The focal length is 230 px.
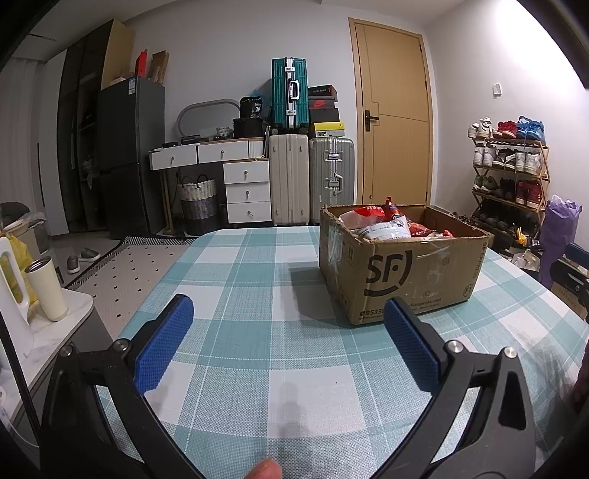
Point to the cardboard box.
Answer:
(402, 272)

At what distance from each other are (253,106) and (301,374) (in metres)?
2.193

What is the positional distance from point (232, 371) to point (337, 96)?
2.641m

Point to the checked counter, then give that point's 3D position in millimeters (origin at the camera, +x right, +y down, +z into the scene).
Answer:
[235, 280], at (-109, 76, 411)

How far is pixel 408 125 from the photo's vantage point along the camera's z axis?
236.1 centimetres

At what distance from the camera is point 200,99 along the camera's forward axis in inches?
77.43

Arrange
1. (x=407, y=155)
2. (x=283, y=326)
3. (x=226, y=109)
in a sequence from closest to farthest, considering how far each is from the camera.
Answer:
(x=283, y=326) → (x=226, y=109) → (x=407, y=155)

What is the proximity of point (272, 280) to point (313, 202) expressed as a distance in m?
1.760

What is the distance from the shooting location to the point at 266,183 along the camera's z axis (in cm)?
200.5

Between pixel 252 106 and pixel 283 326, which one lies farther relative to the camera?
pixel 252 106

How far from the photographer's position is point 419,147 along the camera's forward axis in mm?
2480

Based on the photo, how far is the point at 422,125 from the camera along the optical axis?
2.365m

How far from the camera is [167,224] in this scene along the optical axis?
2215 millimetres

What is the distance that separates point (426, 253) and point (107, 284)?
1.833 m

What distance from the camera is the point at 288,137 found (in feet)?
6.039

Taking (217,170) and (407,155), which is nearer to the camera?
(217,170)

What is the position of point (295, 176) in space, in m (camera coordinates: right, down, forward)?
(0.011, -0.565, 1.991)

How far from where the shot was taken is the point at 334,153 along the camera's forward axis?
6.271 ft

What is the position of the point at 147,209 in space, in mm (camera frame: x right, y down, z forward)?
(-1406, -278, 1849)
